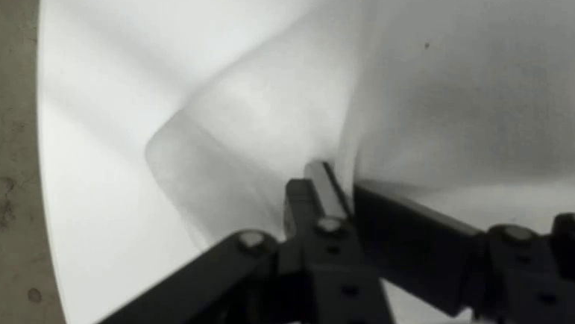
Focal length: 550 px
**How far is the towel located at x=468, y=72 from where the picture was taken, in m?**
0.166 metres

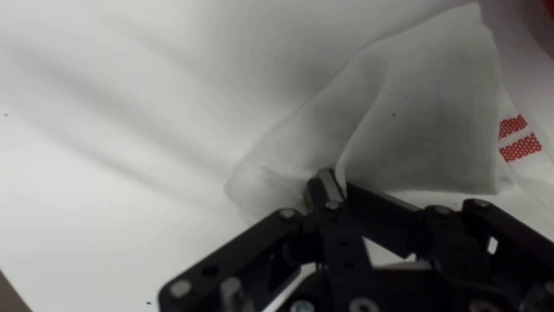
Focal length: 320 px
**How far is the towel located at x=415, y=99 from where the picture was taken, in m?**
0.149 metres

